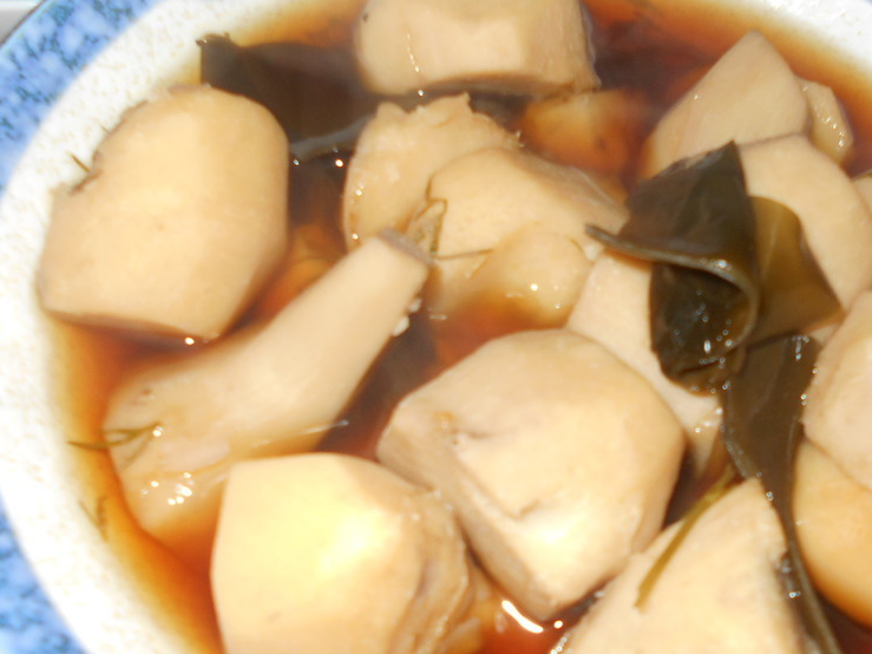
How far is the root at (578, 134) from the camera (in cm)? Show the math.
Edge pixels: (519, 119), (650, 119)
Actual size ≈ 3.2 cm
Apparent size = 650 - 519 = 131 px
Focal length ≈ 1060 px
Distance = focal length × actual size / apparent size = 1060 × 3.2 / 131 = 25.9 cm
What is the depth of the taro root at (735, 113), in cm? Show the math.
Edge pixels: (644, 150), (807, 103)
Actual size ≈ 3.9 cm
Apparent size = √((807 - 644)² + (150 - 103)²) = 170 px
Distance = focal length × actual size / apparent size = 1060 × 3.9 / 170 = 24.3 cm
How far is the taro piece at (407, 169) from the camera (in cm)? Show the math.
Edge pixels: (347, 246), (505, 128)
Actual size ≈ 3.9 cm
Apparent size = √((505 - 347)² + (246 - 128)²) = 197 px
Distance = focal length × actual size / apparent size = 1060 × 3.9 / 197 = 21.0 cm
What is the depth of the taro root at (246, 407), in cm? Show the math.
Edge pixels: (123, 493), (417, 248)
Actual size ≈ 7.1 cm
Apparent size = √((417 - 123)² + (493 - 248)²) = 383 px
Distance = focal length × actual size / apparent size = 1060 × 7.1 / 383 = 19.7 cm
